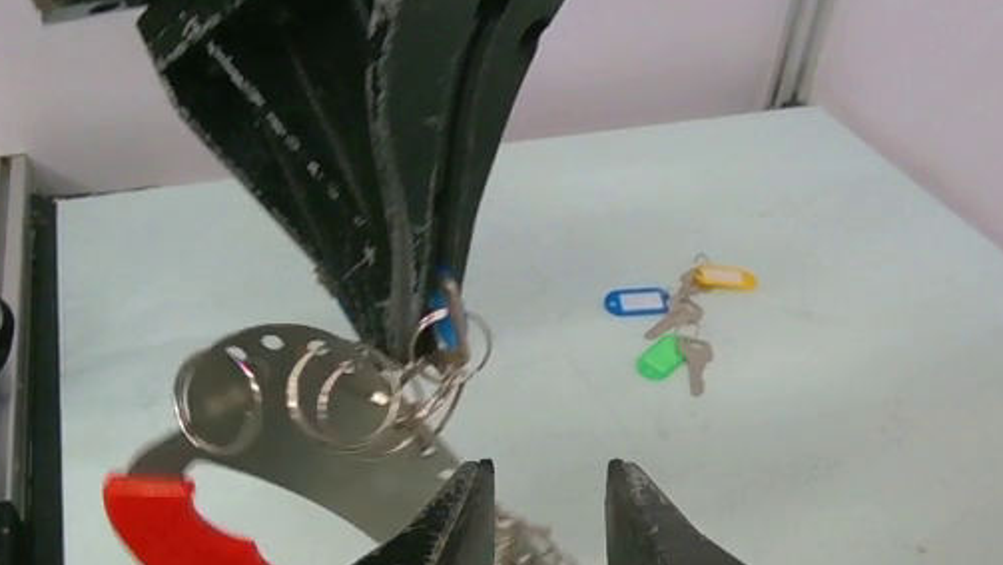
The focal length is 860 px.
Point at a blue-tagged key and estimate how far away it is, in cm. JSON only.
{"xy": [631, 302], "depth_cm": 61.2}
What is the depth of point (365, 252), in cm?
17.9
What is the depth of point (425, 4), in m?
0.127
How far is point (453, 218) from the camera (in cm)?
17.2
